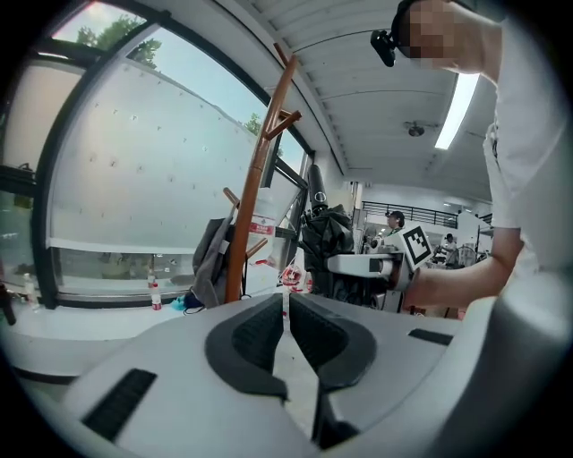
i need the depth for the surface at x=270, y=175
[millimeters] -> Its depth is about 1389 mm.
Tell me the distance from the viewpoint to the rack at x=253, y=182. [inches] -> Close to 10.5 in.
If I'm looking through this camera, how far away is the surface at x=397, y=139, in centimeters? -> Maybe 154.3 cm.
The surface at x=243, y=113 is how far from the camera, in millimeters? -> It's roughly 1045 mm from the lens.
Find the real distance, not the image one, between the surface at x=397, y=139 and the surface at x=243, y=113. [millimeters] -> approx 2249 mm
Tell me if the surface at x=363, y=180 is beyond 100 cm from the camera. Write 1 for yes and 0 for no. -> 1
